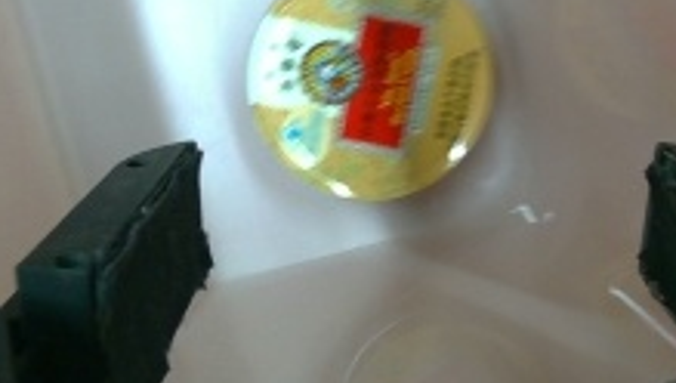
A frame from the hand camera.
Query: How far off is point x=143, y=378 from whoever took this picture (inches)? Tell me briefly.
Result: Relative to the camera, point x=143, y=378 sits at a depth of 3.2 in.
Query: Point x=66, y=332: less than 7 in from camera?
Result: yes
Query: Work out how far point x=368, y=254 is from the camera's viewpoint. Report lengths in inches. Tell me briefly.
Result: Measured from the camera, point x=368, y=254 is 8.6 in away.
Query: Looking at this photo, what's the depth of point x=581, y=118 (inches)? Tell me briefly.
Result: Relative to the camera, point x=581, y=118 sits at a depth of 8.5 in.
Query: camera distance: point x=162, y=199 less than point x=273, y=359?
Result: yes
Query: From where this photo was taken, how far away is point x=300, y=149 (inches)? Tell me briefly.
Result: The z-distance from the camera to point x=300, y=149 is 7.2 in.
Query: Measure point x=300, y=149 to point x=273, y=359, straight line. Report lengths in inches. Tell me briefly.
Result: Taking depth into account, point x=300, y=149 and point x=273, y=359 are 2.8 in apart.
